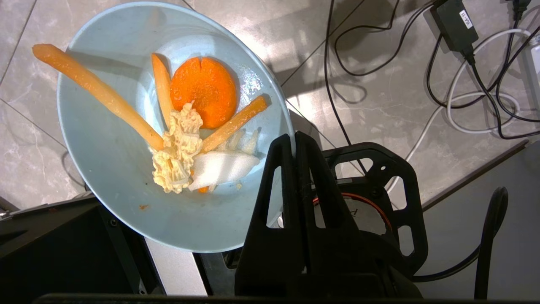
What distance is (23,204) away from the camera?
0.969 metres

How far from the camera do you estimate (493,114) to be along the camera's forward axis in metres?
0.677

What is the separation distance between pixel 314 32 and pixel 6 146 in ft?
3.390

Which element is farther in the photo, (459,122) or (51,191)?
(51,191)

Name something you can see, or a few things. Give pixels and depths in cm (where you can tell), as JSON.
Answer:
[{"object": "grey tiled floor", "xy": [379, 105], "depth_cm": 69.4}, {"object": "small round light-blue dish", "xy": [127, 139]}]

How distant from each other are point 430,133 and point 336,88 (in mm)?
281

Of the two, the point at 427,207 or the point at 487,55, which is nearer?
the point at 487,55

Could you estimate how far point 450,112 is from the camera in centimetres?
68.5

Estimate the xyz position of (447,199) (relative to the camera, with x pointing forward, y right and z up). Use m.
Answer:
(0.754, 0.493, -0.130)

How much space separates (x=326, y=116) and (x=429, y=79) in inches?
10.36

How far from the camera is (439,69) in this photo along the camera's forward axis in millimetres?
646

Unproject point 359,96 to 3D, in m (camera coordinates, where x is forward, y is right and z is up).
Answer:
(0.689, 0.223, 0.147)

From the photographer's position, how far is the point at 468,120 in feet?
2.261

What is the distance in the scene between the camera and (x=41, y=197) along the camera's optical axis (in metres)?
0.932

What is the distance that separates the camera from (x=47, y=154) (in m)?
0.861

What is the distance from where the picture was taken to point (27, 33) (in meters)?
0.713

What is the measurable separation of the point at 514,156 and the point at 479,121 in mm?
131
